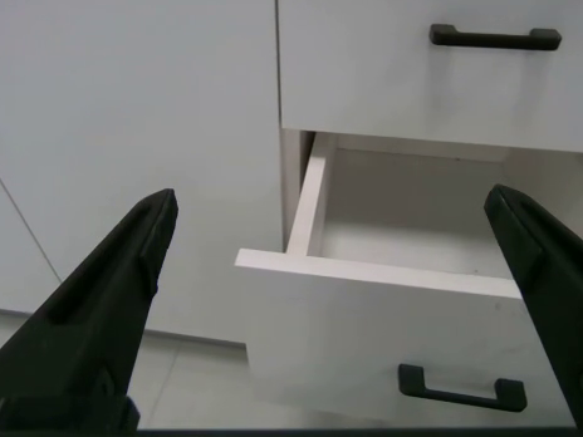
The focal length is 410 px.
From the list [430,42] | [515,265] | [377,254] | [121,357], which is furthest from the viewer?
[377,254]

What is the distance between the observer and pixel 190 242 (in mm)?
560

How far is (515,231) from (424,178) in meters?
0.544

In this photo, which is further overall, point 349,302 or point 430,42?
point 430,42

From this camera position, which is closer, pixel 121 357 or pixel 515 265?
pixel 121 357

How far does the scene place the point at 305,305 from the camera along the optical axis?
316 millimetres

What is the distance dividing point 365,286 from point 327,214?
0.299 m

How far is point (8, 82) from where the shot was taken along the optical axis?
1.475ft

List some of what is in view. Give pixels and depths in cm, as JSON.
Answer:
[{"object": "drawer", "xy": [408, 334], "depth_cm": 31.9}, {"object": "black handle", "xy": [495, 38], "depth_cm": 32.7}]

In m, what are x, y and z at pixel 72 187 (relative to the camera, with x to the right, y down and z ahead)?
(-0.279, -0.039, 0.532)

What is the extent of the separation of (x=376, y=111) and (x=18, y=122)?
40.4 cm

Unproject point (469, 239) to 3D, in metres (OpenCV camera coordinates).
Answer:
(0.242, 0.028, 0.551)

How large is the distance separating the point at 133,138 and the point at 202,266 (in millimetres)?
204

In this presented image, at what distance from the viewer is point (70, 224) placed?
0.575 metres

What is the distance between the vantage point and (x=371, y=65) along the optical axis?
0.376 metres

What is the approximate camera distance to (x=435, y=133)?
40.8 cm

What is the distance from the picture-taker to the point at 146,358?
76.1cm

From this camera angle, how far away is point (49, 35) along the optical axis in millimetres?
408
